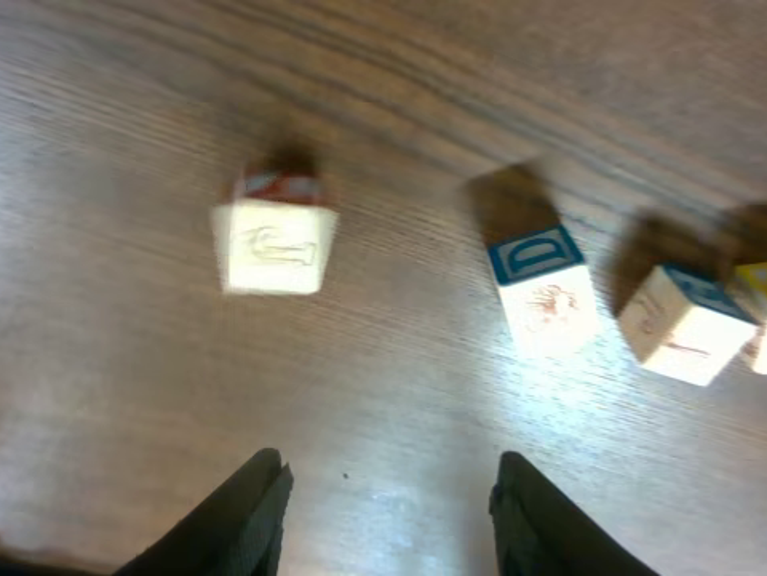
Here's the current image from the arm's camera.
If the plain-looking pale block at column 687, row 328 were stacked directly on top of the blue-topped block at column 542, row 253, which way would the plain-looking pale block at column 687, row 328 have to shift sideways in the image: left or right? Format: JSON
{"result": "left"}

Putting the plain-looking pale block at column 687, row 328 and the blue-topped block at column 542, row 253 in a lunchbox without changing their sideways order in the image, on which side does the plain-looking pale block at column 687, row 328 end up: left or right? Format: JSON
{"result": "right"}

